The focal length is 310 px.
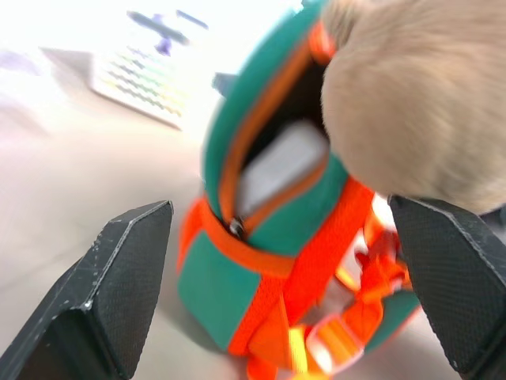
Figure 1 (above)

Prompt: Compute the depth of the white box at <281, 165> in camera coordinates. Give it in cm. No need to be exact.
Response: About 15 centimeters

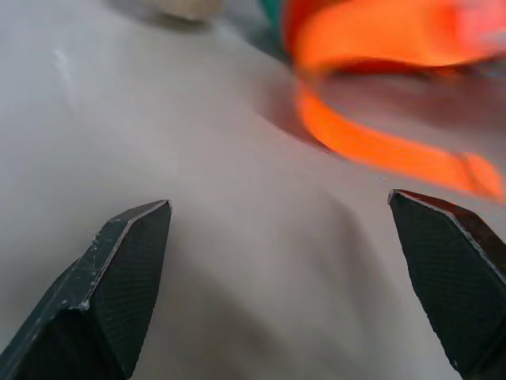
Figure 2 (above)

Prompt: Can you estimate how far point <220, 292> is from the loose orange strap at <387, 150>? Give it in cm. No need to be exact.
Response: About 12 centimeters

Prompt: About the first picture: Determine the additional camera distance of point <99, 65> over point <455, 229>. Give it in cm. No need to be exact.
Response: About 40 centimeters

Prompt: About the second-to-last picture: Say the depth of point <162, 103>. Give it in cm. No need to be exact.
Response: About 48 centimeters

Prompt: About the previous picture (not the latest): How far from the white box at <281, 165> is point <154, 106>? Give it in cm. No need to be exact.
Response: About 39 centimeters

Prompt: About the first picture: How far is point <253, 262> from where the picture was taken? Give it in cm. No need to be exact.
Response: About 16 centimeters

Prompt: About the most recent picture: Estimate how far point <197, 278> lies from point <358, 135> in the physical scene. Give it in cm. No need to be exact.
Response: About 11 centimeters

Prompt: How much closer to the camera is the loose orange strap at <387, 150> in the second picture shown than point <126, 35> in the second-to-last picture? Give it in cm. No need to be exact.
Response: 27 centimeters

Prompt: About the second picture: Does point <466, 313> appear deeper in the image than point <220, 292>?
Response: No

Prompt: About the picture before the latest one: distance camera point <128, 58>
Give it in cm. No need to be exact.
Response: About 45 centimeters

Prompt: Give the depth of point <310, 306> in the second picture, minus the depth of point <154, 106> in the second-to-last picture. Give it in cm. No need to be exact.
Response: -39 centimeters

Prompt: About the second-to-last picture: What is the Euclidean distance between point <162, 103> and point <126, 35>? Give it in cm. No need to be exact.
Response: About 10 centimeters

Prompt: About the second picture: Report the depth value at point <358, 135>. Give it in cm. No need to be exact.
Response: About 16 centimeters

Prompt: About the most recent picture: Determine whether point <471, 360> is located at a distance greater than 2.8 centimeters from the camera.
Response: Yes

